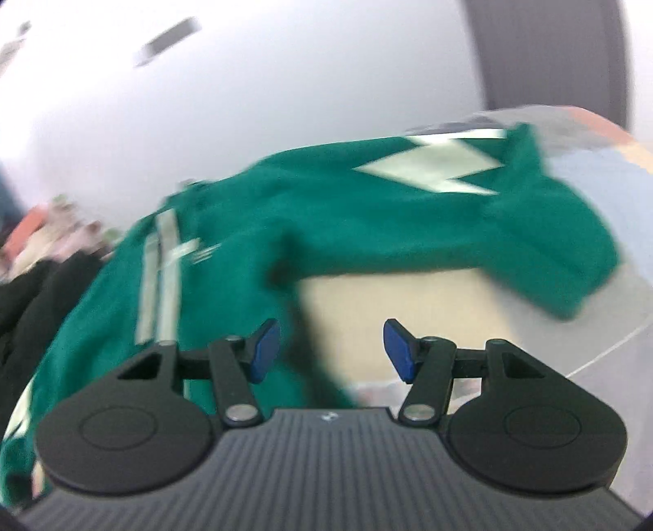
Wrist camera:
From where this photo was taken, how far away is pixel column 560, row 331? 17.3 centimeters.
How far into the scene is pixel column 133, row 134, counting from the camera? 118.8 centimeters.
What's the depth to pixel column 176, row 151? 128.9 centimeters.
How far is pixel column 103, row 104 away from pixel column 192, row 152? 57.6 centimeters.
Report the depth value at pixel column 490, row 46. 103.8 centimeters.
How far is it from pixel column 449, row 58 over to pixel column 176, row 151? 140.5 centimeters.
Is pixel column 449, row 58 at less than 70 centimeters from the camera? Nope.
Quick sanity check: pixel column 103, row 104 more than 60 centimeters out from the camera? Yep.
